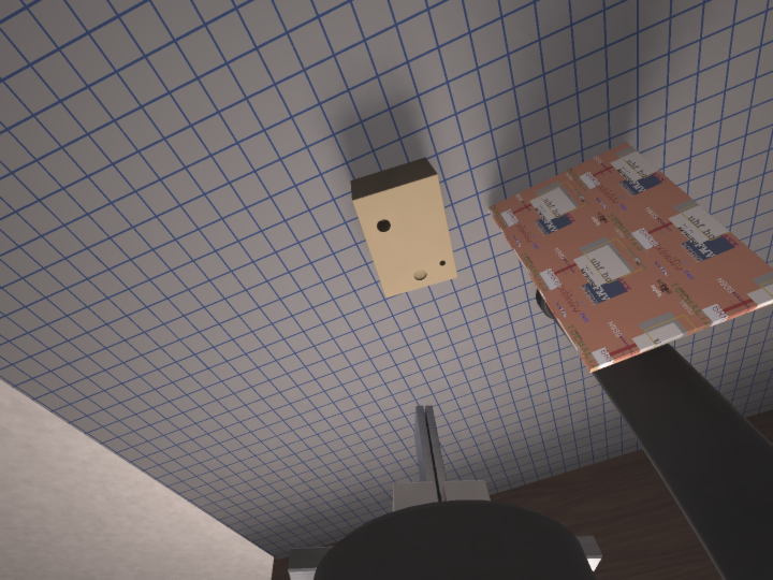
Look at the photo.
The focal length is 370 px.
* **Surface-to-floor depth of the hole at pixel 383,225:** 1 inch
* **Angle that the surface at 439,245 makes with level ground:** 0°
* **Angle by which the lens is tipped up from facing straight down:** 35°
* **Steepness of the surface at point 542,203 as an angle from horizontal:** 70°
